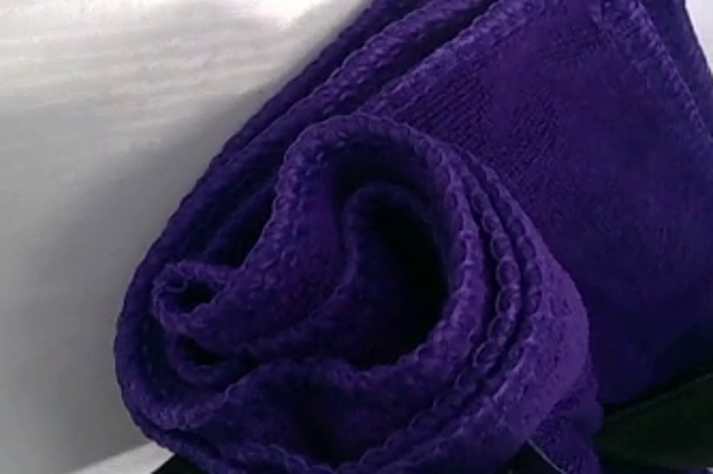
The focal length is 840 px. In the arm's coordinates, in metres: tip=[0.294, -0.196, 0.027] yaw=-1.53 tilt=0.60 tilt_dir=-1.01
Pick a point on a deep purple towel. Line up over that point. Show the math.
Deep purple towel: pixel (481, 227)
Spot straight below the gripper: (320, 353)
Offset right in the image ≈ 0.005 m
Offset up in the image ≈ 0.047 m
Image right, in the arm's axes = (cos(yaw), sin(yaw)) = (cos(-1.53), sin(-1.53)) = (0.041, -0.999)
Image up, in the arm's axes = (-sin(yaw), cos(yaw)) = (0.999, 0.041)
Move = offset right × image right + offset up × image up = 0.005 × (0.041, -0.999) + 0.047 × (0.999, 0.041) = (0.047, -0.003) m
Goal = tip + move = (0.294, -0.196) + (0.047, -0.003) = (0.341, -0.199) m
Distance to move = √(0.047² + (-0.003)²) = 0.047 m
Lined up already (within 0.02 m)? 0.047 ≥ 0.02, so no
